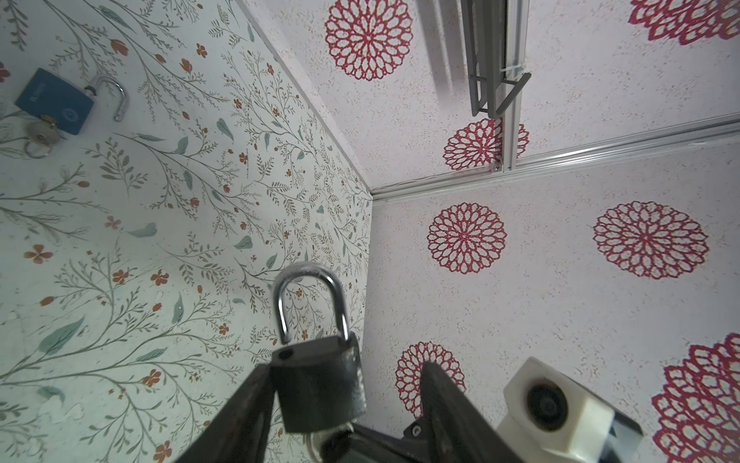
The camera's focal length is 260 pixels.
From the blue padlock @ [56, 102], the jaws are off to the right as seen in the photo.
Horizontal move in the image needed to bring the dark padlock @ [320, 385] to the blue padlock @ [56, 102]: left.
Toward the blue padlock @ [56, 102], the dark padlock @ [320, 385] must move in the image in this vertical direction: up.
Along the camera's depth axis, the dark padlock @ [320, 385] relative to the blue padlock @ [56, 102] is closer.
